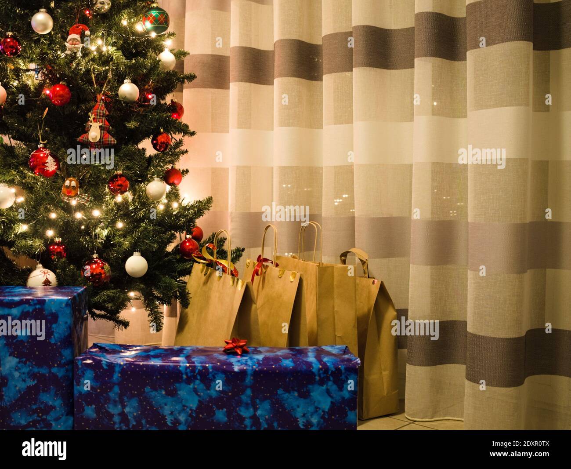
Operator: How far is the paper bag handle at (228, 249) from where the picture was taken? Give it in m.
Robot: roughly 1.74 m
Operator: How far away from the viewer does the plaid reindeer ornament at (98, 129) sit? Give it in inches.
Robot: roughly 67 in
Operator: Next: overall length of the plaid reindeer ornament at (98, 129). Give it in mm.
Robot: roughly 105 mm
